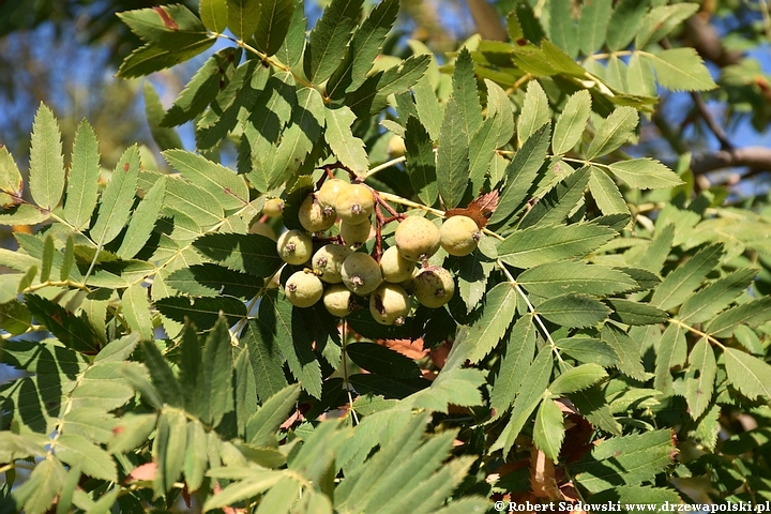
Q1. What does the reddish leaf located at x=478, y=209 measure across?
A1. 15 mm

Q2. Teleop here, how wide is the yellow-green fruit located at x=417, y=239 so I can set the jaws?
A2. 21 mm

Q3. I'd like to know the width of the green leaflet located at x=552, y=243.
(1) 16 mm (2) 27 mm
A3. (1)

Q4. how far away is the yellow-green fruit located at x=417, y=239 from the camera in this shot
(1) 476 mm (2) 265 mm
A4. (1)

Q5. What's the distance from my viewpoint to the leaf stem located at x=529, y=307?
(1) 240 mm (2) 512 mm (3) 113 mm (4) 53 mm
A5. (2)

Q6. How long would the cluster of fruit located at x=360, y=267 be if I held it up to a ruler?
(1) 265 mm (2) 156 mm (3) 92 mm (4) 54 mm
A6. (3)

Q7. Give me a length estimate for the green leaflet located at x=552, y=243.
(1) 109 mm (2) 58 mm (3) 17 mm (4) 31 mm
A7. (2)

